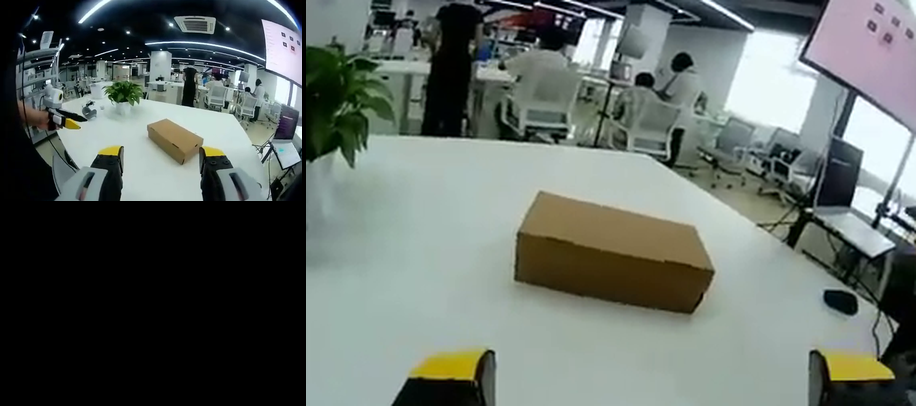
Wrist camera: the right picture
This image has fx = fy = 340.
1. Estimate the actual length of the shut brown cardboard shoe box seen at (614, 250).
11.6 inches
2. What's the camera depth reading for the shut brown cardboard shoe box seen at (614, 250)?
18.7 inches
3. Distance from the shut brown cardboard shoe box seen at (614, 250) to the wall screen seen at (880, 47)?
37.8 inches
